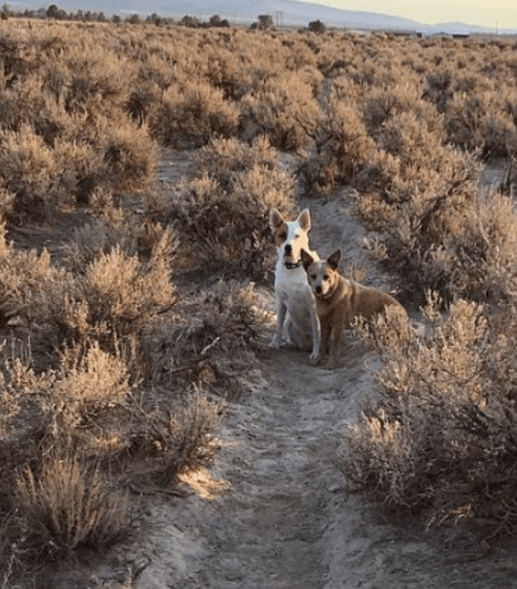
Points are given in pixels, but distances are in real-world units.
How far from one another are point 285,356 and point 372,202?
171 inches

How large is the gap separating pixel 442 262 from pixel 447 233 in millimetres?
1577

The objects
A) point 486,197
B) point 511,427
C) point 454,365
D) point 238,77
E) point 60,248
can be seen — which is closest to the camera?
point 511,427

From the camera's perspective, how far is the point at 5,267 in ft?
25.5

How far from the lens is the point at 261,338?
335 inches

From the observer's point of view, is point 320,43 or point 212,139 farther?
point 320,43

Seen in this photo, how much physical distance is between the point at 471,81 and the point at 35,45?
41.8 feet

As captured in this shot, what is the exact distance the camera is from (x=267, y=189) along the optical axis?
11360 millimetres

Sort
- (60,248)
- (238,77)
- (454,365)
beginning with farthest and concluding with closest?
(238,77) → (60,248) → (454,365)

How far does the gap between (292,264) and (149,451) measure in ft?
9.86

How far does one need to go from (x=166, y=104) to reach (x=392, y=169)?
6.37 metres

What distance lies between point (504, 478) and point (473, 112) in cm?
1596

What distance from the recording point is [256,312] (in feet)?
27.9

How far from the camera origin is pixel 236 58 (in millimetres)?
24835

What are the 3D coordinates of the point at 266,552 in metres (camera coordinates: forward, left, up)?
(5.09, -0.05, -1.67)

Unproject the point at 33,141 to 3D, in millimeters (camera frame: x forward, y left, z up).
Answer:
(11566, 3201, 2180)

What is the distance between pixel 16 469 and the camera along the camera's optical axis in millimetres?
4810

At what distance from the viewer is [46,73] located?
17354 millimetres

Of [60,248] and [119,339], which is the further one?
[60,248]

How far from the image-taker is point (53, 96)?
15117 mm

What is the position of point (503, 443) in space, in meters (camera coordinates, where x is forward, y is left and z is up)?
(4.61, -1.45, -0.88)

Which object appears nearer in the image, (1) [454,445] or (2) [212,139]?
(1) [454,445]

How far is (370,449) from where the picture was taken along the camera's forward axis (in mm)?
5222
